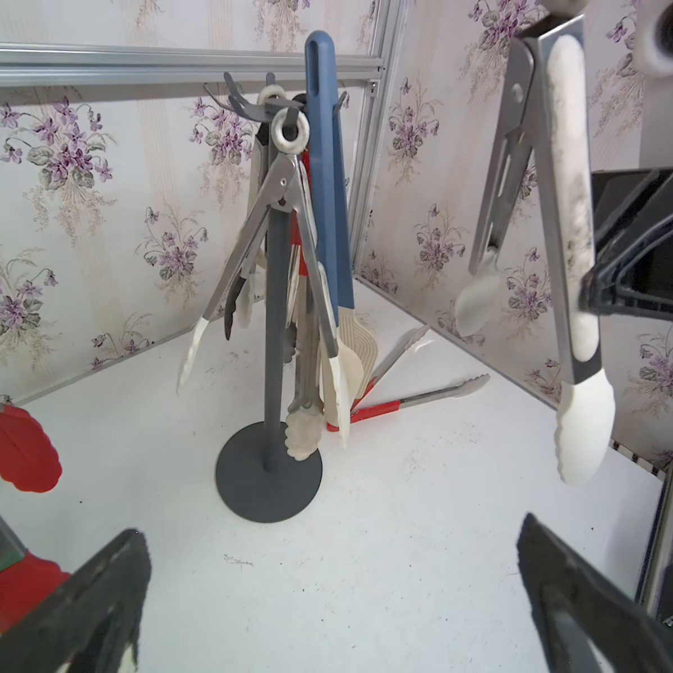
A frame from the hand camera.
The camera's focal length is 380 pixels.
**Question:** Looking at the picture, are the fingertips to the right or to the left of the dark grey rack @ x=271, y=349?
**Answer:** right

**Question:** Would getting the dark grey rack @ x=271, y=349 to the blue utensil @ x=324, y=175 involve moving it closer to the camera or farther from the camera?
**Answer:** closer

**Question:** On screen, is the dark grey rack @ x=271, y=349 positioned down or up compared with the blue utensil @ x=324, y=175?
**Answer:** down

